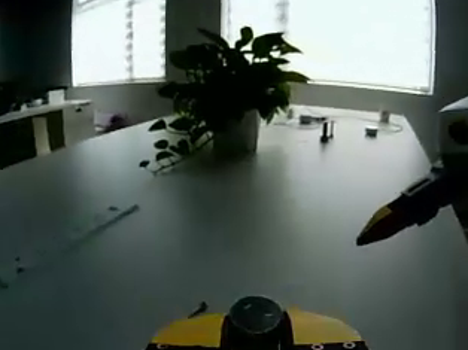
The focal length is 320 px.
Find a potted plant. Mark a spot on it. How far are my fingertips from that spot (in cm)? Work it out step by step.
Where the fingertips would meet: at (259, 323), depth ≈ 11.6 cm
Potted plant: at (234, 87), depth ≈ 80.7 cm
Ahead = object depth − fingertip depth = 80.7 − 11.6 = 69.1 cm
Right of the fingertips ≈ -4.5 cm
Down from the fingertips ≈ -29.3 cm
Straight-line distance = √(ahead² + right² + down²) = √(69.1² + (-4.5)² + (-29.3)²) = 75.2 cm
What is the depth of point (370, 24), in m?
2.09
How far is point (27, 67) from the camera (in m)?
4.00
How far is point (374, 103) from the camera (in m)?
2.23
